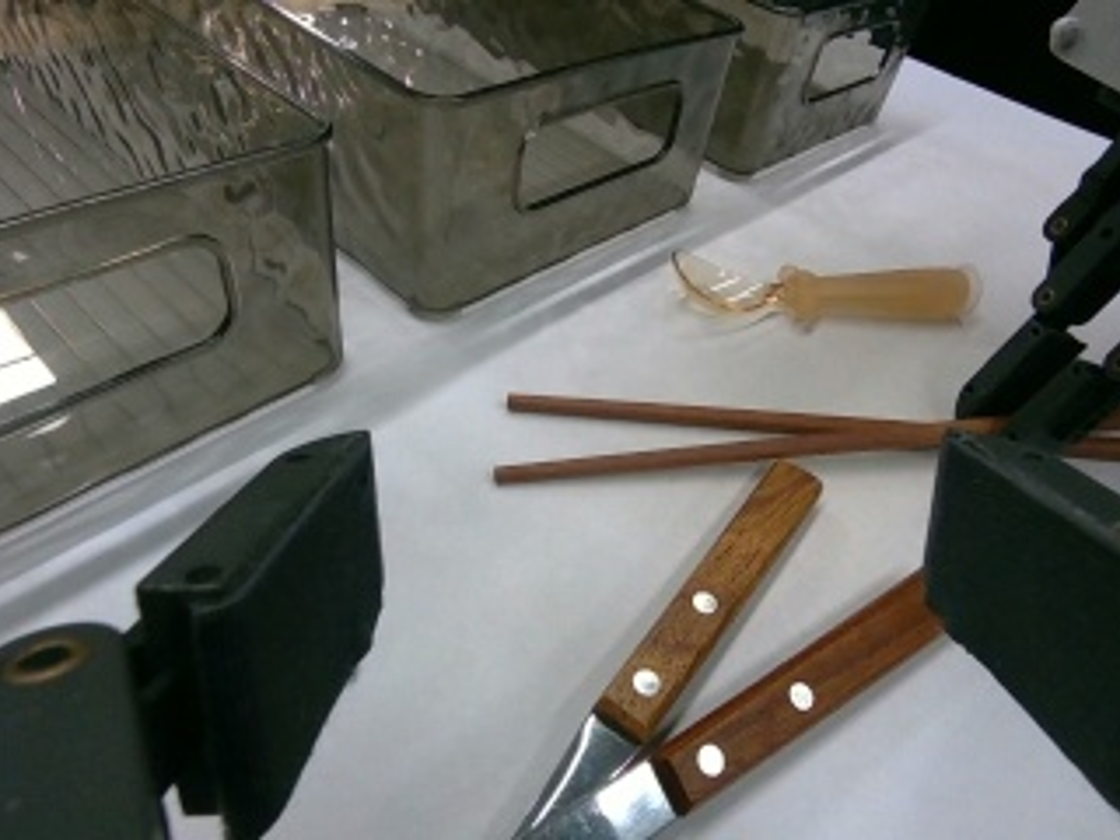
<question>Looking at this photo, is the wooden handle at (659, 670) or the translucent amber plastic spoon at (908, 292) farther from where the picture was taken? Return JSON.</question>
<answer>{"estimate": "translucent amber plastic spoon"}</answer>
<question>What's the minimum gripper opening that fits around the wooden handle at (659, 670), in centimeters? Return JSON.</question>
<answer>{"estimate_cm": 1.3}</answer>
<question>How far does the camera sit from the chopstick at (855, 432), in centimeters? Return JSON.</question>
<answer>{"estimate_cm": 24.5}</answer>
